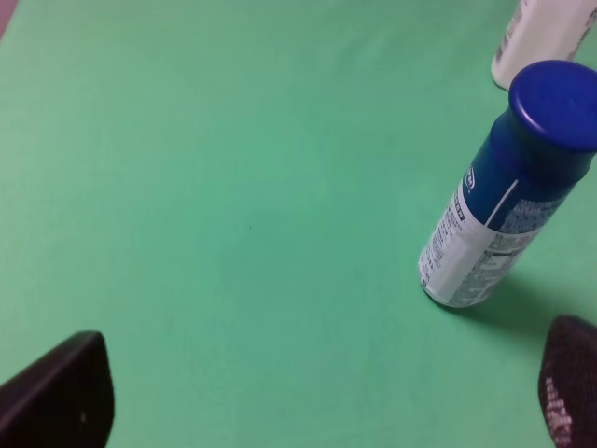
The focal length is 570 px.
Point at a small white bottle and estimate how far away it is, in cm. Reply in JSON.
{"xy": [542, 37], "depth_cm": 43.3}
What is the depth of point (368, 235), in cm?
39.8
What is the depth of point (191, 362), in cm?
34.3
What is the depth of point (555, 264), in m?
0.396
